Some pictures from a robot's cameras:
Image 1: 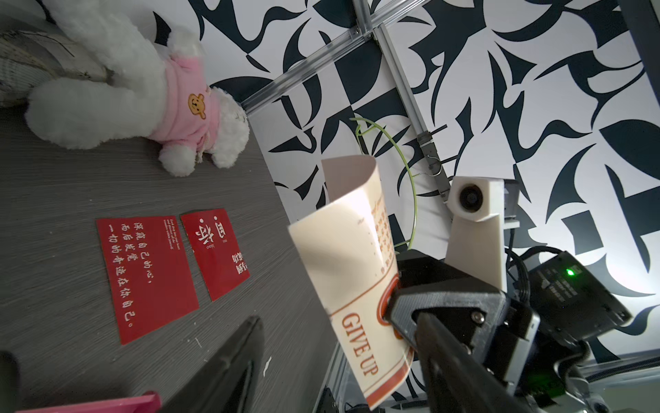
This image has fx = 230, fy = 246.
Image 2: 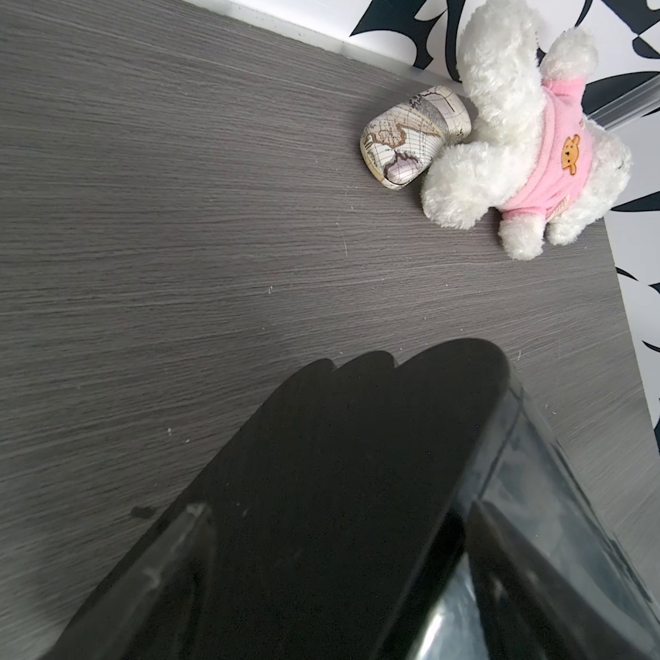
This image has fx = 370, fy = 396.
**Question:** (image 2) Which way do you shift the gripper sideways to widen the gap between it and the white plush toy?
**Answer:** left

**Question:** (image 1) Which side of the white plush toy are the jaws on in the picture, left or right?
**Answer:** right

